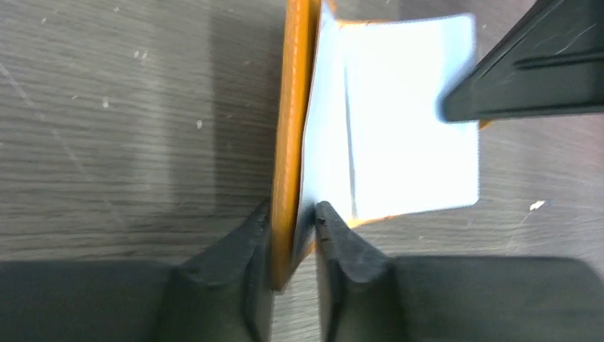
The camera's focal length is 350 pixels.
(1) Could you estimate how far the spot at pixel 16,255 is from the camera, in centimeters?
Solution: 10.8 centimeters
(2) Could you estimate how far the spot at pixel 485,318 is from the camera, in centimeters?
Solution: 3.1 centimeters
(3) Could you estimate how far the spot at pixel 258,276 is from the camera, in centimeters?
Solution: 8.4 centimeters
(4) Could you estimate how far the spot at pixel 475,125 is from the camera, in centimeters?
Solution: 17.5 centimeters
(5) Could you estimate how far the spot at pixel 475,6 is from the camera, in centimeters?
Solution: 27.0 centimeters
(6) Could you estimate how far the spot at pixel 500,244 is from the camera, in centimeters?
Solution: 27.5 centimeters
